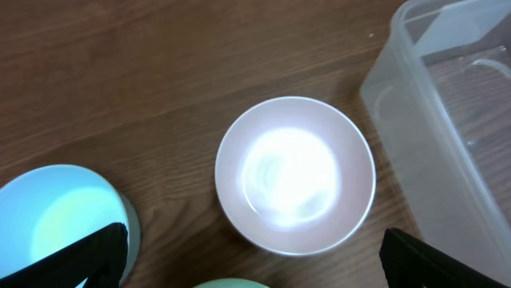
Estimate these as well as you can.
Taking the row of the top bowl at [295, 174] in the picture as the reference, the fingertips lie below it.
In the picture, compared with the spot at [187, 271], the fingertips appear higher.
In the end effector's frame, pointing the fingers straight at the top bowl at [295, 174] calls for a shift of 36 mm right and 53 mm down.
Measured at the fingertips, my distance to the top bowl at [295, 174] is 141 mm.
